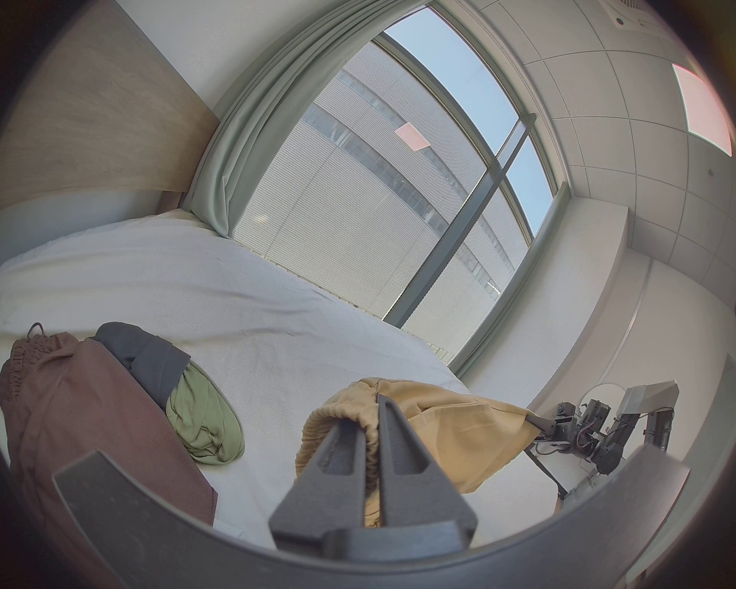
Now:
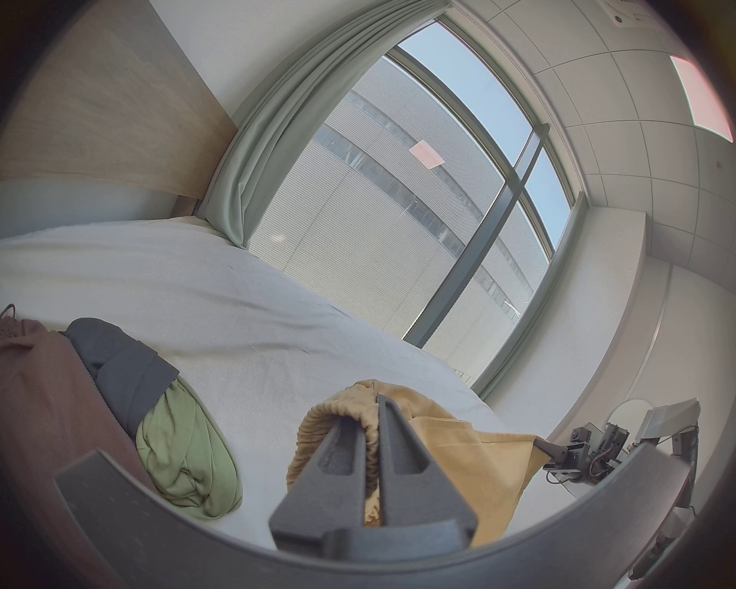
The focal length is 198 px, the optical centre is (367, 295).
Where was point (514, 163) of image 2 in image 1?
[497, 152]
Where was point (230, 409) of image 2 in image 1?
[232, 383]
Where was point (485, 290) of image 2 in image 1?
[469, 270]
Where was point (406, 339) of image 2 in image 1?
[386, 319]
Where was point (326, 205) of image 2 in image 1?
[309, 191]
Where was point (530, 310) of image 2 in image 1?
[509, 292]
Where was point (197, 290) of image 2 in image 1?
[193, 286]
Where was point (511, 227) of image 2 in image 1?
[493, 211]
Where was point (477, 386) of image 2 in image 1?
[455, 363]
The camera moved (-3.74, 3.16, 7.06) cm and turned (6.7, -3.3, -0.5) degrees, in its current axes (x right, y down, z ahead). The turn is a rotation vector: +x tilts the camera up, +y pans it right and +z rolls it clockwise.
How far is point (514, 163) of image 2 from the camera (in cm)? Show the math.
Match in image 1: (497, 152)
Lens distortion: too large to triangulate
Depth by eye ≈ 126.0 cm
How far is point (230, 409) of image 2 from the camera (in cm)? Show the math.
Match in image 1: (232, 383)
Lens distortion: too large to triangulate
Depth by eye ≈ 21.3 cm
